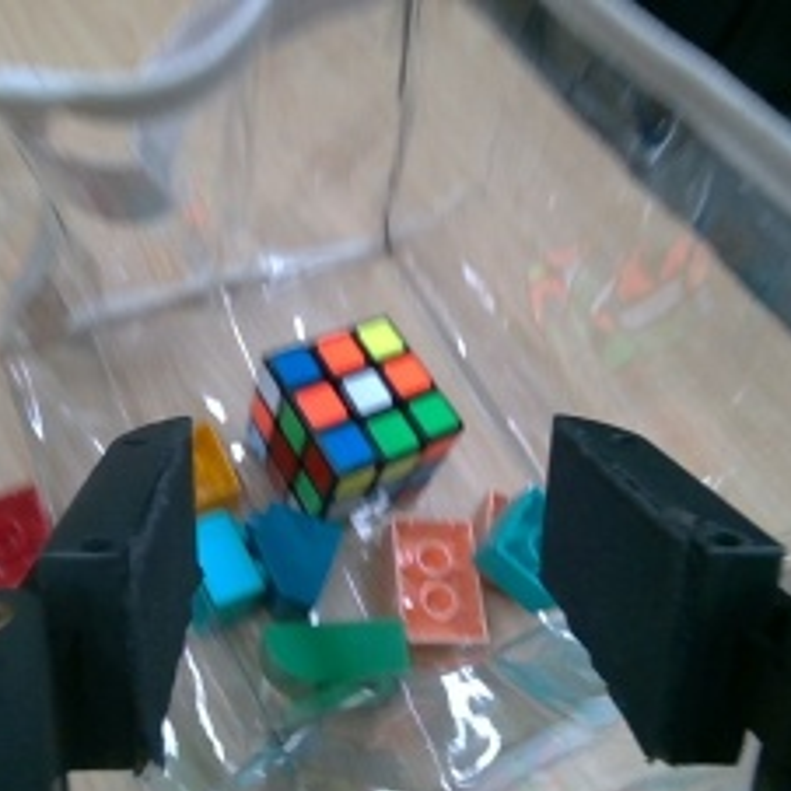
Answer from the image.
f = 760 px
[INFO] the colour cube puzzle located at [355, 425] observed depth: 26.7 cm
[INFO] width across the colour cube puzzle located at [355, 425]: 7.5 cm
